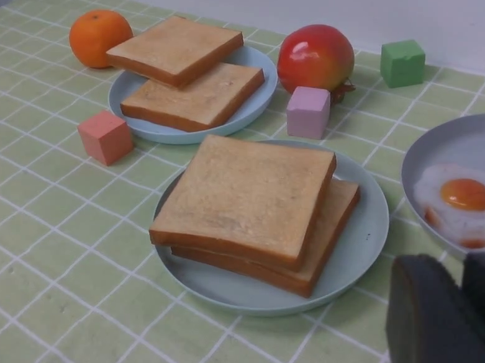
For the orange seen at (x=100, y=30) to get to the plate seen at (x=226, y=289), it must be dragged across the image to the right.
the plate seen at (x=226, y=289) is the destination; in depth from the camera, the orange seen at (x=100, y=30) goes closer
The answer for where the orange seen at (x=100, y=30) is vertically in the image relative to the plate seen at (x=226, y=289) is up.
